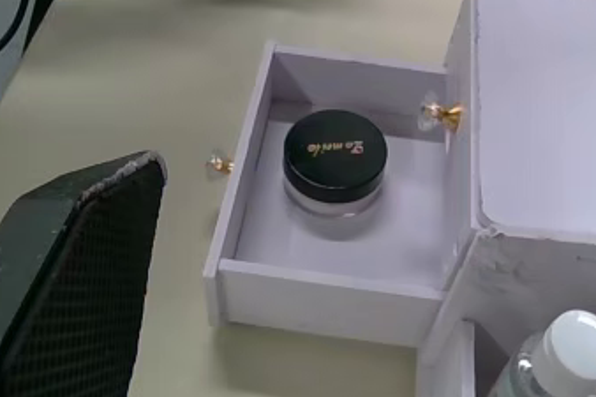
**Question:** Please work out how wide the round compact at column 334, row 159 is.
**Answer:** 4.9 centimeters

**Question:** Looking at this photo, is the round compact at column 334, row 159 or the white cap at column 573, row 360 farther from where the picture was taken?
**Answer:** The round compact

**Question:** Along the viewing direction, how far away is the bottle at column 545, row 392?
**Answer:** 22.0 centimeters

